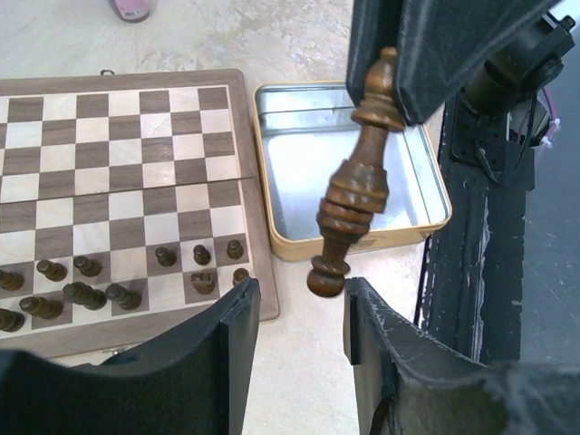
Operator: Does the end effector need a leftward or rightward shift to align with the board at (99, 167)?
Robot: Left.
Operator: Please find the distance between the dark brown pawn at (5, 321) and the gripper's fingertips.
Robot: About 28.8 cm.
Operator: How far must the end effector move forward until its tips are level with the board at (99, 167)?
Robot: About 21.3 cm.
